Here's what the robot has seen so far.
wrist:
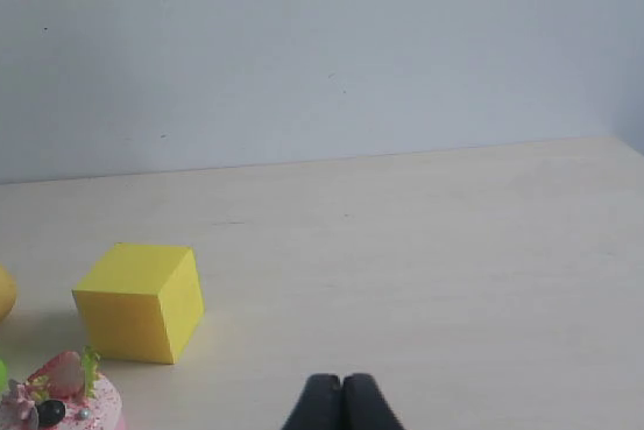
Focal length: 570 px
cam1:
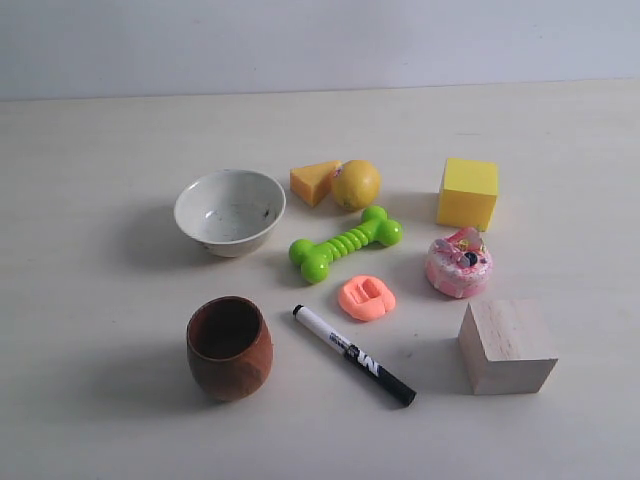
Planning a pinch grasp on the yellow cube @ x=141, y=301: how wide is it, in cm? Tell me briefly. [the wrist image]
Close to 8.8 centimeters.
